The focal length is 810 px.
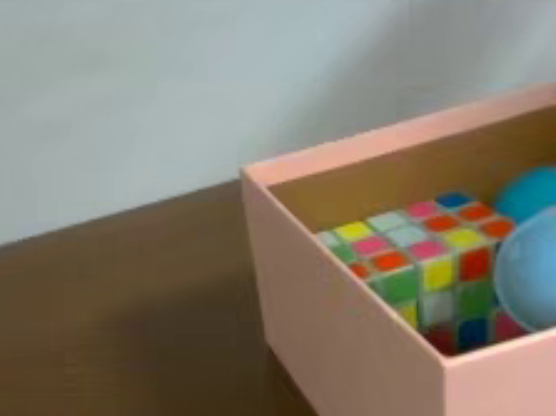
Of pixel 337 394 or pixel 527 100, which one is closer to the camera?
pixel 337 394

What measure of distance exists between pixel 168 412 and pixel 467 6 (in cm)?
42.7

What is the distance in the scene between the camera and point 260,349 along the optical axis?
432 millimetres

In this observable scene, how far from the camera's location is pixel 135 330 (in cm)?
46.6

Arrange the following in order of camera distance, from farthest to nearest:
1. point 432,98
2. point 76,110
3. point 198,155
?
point 432,98, point 198,155, point 76,110

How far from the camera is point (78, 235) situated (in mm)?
597

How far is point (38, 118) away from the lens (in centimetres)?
57.8

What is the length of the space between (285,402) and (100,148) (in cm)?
28.8

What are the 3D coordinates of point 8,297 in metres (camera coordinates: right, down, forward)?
(-0.180, 0.059, 0.520)

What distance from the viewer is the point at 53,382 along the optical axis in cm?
42.7

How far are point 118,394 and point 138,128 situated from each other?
254mm

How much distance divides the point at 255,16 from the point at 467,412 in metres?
0.423

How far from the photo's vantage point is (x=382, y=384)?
28.8cm

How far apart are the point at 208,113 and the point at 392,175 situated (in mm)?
233

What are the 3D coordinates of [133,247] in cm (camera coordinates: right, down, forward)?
(-10.2, 2.8, 56.3)

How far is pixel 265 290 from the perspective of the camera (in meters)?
0.409

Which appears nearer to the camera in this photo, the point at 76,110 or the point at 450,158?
the point at 450,158

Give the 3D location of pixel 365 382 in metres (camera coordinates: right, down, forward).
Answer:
(0.032, 0.065, 0.305)

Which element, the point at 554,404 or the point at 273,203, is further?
the point at 273,203

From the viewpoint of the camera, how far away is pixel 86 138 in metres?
0.596

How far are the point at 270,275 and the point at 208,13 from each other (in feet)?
0.887

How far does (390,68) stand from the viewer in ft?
2.181

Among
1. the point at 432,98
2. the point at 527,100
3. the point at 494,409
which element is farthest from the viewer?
the point at 432,98
